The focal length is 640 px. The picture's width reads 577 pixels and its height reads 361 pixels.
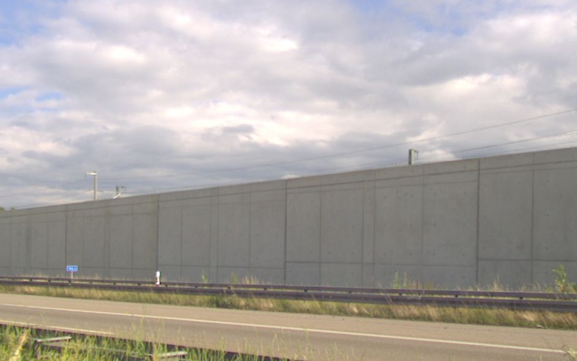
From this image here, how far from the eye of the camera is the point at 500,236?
24.7 m

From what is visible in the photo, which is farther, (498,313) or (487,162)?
(487,162)

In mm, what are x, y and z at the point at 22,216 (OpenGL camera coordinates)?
(-20068, -2721, -48534)

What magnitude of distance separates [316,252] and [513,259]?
948 cm

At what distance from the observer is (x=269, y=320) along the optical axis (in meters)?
19.4

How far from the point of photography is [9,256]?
162 ft

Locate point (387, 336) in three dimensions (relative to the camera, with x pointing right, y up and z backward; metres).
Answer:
(2.31, -3.51, -14.63)

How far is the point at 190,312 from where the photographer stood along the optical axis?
2280 cm

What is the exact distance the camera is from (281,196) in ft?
105

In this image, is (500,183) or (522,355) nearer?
(522,355)

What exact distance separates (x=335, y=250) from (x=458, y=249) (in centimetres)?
612

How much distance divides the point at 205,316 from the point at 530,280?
12.2 meters

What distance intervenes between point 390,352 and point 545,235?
1434 centimetres

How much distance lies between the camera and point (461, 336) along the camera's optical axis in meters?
14.5

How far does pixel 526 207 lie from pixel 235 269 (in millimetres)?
15494

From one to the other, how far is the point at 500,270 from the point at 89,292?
63.9ft

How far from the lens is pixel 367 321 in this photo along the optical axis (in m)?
19.6

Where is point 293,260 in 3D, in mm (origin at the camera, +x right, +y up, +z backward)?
(231, -3820, -31170)

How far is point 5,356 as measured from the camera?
6.75m

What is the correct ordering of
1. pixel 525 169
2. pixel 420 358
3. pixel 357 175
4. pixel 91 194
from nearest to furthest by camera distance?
pixel 420 358, pixel 525 169, pixel 357 175, pixel 91 194

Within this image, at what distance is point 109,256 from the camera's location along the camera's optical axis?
41.0m

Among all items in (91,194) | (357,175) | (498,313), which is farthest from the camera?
(91,194)

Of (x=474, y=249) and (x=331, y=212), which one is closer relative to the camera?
(x=474, y=249)
